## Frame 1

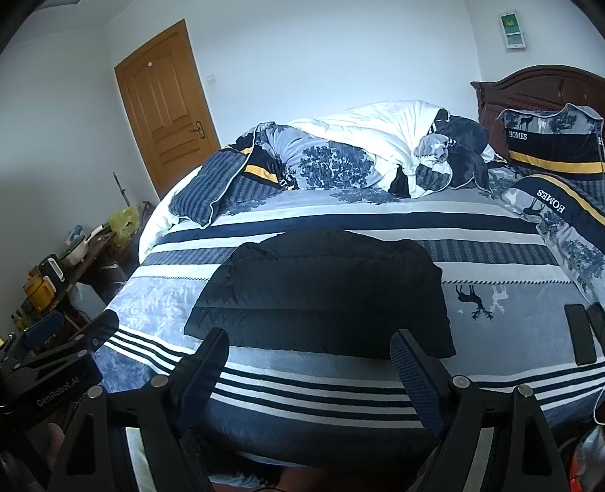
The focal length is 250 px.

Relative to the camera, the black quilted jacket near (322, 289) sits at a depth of 17.0 inches.
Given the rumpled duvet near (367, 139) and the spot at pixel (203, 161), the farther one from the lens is the spot at pixel (203, 161).
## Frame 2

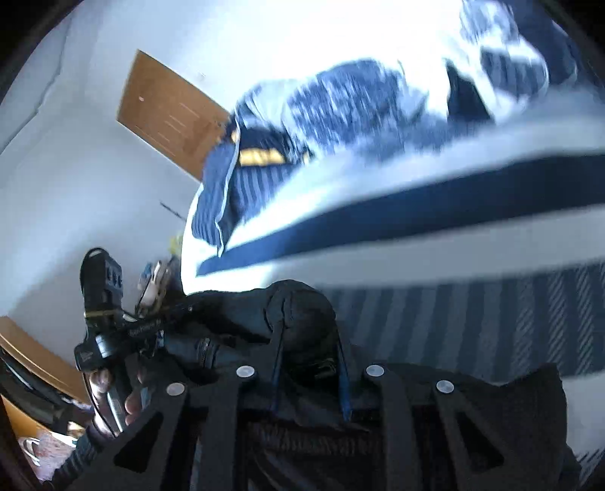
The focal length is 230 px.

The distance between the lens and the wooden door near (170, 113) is 60.0 inches.
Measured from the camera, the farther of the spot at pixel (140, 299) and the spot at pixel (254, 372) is the spot at pixel (140, 299).
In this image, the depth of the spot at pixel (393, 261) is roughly 9.9 inches.
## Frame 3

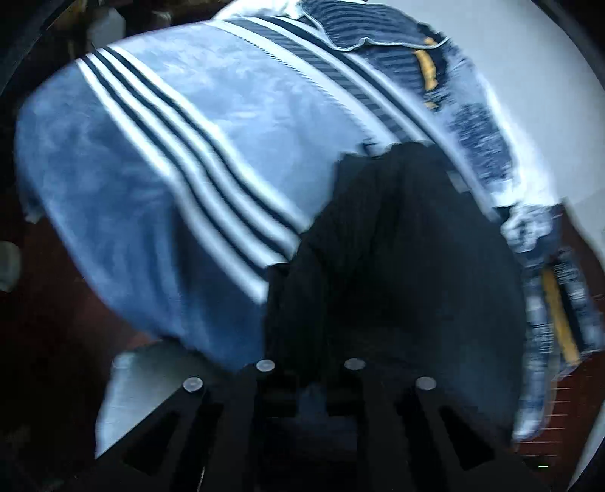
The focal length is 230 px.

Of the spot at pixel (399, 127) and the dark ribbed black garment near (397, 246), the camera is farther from the spot at pixel (399, 127).
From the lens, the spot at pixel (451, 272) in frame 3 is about 7.7 inches away.
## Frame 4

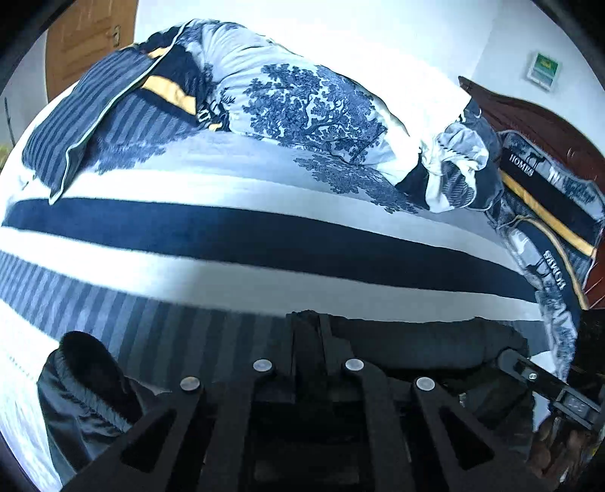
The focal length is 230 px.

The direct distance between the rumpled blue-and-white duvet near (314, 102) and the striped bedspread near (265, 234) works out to 12.5 inches.
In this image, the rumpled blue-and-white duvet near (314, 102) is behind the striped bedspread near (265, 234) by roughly 3.5 inches.
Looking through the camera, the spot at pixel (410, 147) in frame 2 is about 13.4 inches away.
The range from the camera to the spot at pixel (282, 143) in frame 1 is 42.4 inches.
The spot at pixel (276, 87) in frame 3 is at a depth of 10.3 inches.
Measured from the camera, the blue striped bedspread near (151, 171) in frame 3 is 6.1 inches away.
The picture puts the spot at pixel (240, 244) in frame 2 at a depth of 26.2 inches.
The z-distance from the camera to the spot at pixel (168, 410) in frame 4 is 2.2 inches.
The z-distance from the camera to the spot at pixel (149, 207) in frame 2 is 72.3 inches.
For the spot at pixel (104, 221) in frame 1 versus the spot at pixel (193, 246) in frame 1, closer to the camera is the spot at pixel (193, 246) in frame 1.
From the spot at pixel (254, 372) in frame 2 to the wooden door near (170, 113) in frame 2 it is 94.6 inches.
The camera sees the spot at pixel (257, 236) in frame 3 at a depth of 7.4 inches.
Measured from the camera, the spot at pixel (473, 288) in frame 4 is 14.3 inches away.
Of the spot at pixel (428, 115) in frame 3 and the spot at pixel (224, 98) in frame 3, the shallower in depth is the spot at pixel (224, 98) in frame 3.
